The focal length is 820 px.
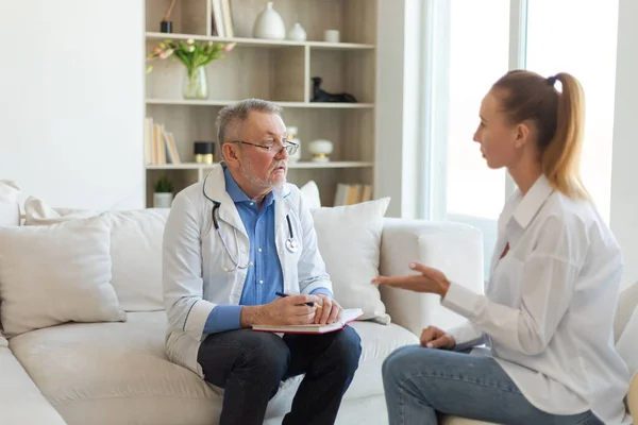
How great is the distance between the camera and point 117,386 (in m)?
2.39

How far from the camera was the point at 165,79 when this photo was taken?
4672mm

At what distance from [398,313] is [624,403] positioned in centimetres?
123

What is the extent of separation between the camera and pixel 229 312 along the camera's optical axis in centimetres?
233

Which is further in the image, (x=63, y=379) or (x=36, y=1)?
(x=36, y=1)

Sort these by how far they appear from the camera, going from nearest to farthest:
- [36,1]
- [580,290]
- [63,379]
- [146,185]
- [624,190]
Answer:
[580,290] < [63,379] < [624,190] < [36,1] < [146,185]

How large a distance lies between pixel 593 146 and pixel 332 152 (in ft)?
6.85

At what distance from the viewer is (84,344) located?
254 centimetres

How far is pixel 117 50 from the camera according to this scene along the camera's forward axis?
4.00 metres

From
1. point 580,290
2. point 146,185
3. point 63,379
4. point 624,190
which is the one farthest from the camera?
point 146,185

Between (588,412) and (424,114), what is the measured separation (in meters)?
2.99

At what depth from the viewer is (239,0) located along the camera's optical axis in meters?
4.79

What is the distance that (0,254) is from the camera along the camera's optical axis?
8.93 feet

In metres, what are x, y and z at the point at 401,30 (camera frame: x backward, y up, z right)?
(-4.58, 1.01, 0.46)

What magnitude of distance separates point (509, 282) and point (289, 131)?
278 centimetres

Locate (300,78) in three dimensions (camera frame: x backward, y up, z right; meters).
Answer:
(-4.69, 0.77, -0.11)

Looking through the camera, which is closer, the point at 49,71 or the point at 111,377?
the point at 111,377

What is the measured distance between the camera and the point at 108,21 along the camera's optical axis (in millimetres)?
3965

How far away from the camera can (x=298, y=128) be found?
5.07 meters

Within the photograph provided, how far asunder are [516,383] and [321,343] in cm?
73

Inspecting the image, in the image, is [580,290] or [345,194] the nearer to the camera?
[580,290]

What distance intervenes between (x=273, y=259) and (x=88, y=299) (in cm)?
69

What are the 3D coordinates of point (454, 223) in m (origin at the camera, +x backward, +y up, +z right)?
(-3.16, -0.04, 0.52)
